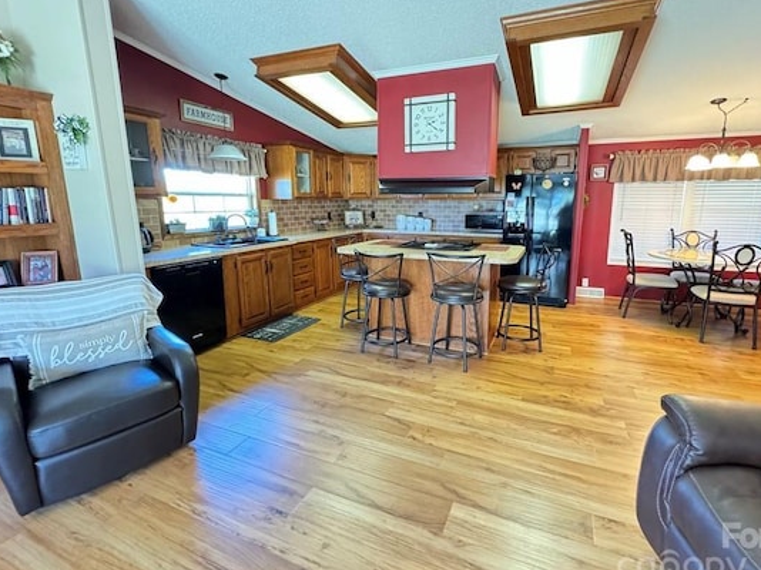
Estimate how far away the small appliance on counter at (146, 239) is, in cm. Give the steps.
Endpoints: (142, 222), (146, 253)
Physical span ≈ 28.1 cm
Span in the image = √((146 − 142)² + (253 − 222)²) = 31 px
Focal length ≈ 360 px
Distance from the camera = focal length × physical span ÷ span in the image = 360 × 28.1 ÷ 31 = 326.3 cm
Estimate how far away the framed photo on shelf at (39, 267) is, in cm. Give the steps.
Endpoints: (19, 267), (59, 267)
Physical span ≈ 24.4 cm
Span in the image = 59 − 19 = 40 px
Distance from the camera = focal length × physical span ÷ span in the image = 360 × 24.4 ÷ 40 = 219.6 cm
